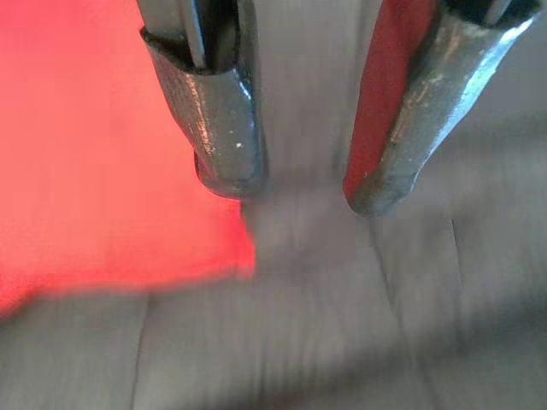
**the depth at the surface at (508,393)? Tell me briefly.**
Around 46.6cm.

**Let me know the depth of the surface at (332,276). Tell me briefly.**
I'd say 54.1cm.

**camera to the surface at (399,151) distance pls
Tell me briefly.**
6.6cm.

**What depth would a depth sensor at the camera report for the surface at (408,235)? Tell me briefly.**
It's about 58.3cm away.

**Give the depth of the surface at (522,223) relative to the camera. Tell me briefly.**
Somewhere near 57.0cm.

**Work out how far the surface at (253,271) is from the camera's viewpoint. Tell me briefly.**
52.3cm or so.

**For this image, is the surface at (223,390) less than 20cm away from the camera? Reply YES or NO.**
NO

